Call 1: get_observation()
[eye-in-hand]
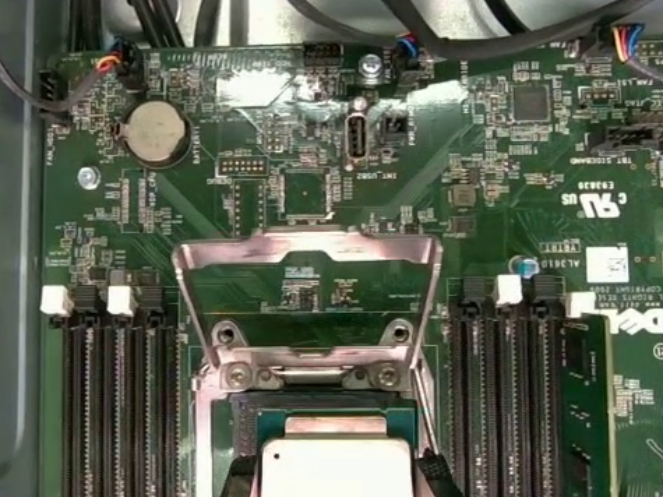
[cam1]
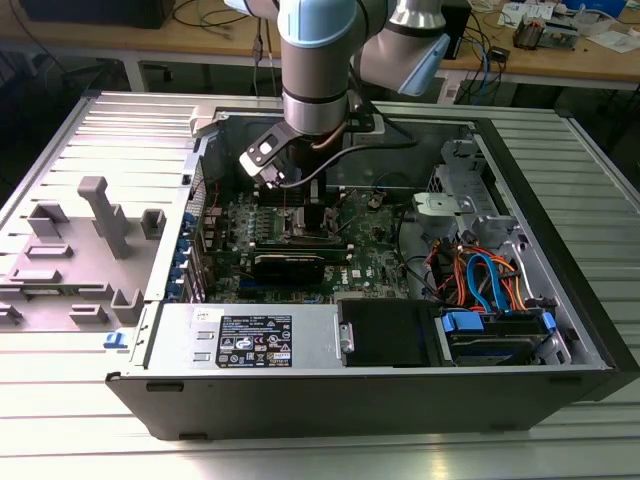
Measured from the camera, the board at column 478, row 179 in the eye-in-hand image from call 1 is 181 mm away.
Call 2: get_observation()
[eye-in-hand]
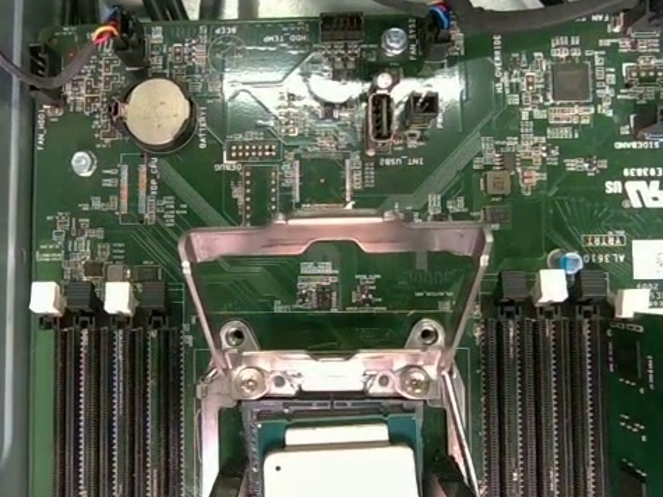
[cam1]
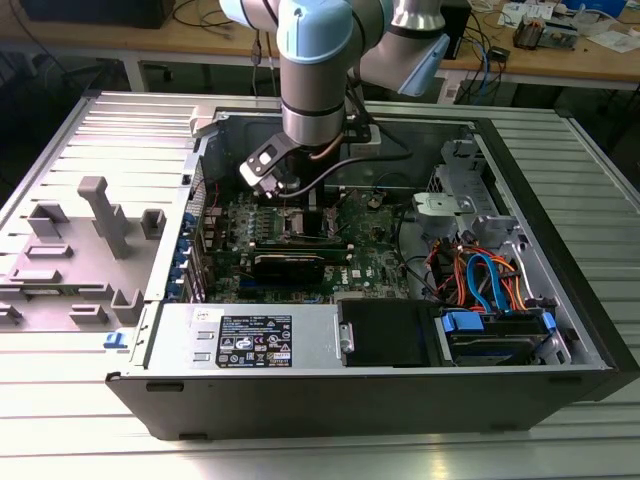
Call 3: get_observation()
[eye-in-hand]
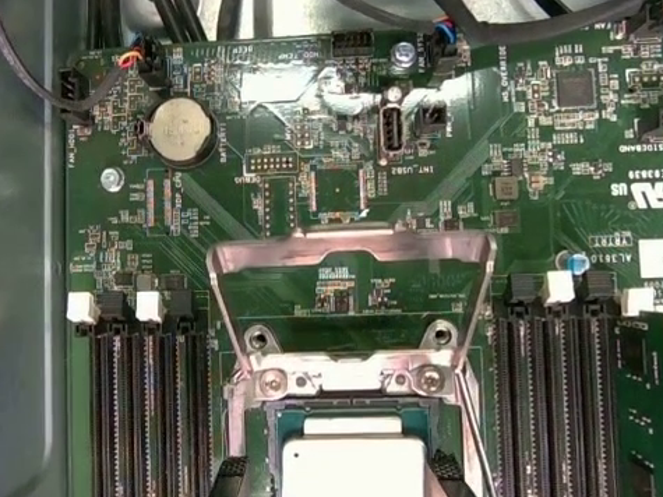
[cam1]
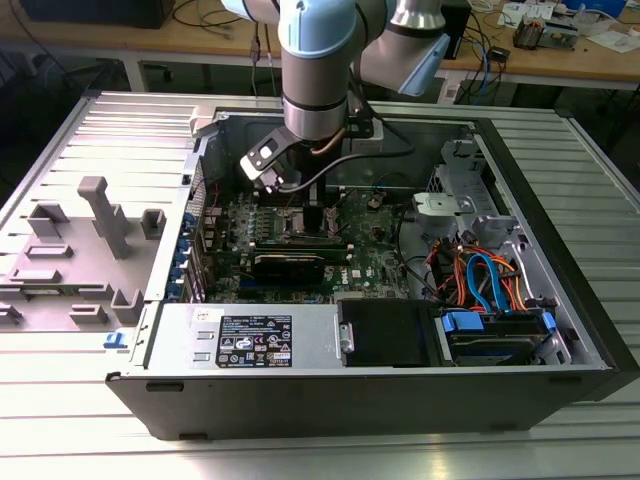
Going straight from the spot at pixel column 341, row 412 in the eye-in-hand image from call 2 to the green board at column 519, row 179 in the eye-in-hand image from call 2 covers 85 mm.
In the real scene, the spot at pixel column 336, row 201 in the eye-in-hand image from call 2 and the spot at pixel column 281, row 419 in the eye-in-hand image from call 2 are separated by 64 mm, point to point.
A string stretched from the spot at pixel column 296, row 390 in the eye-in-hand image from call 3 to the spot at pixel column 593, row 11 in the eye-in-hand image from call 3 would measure 142 mm.
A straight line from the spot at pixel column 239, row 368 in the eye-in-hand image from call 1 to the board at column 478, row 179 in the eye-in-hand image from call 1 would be 97 mm long.
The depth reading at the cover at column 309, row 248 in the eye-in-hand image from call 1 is 179 mm.
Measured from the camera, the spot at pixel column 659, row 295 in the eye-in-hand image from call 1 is 181 mm away.
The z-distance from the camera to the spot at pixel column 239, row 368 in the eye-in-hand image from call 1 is 171 mm.
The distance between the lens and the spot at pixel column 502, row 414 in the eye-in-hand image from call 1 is 175 mm.
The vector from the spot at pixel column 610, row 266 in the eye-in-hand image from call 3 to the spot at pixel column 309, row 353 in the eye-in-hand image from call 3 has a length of 94 mm.
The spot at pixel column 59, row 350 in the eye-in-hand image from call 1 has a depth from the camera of 174 mm.
